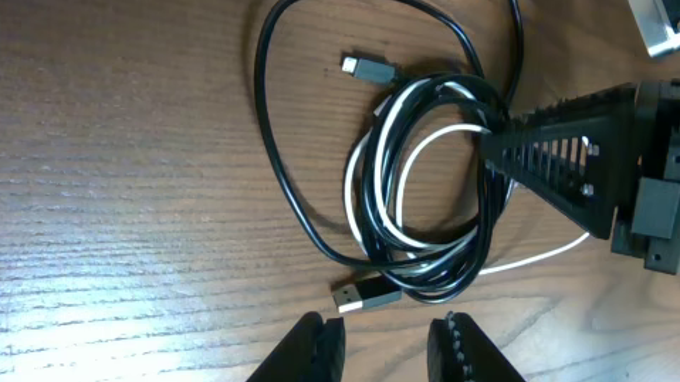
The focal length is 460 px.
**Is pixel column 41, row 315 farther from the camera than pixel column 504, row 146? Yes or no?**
No

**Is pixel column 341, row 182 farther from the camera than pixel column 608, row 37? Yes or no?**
No

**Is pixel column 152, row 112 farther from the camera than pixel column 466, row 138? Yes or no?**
No

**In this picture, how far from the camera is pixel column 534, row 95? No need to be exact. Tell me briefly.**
299 millimetres from the camera.

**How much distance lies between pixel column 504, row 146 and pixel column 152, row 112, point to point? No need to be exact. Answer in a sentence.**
It comes to 168 millimetres.

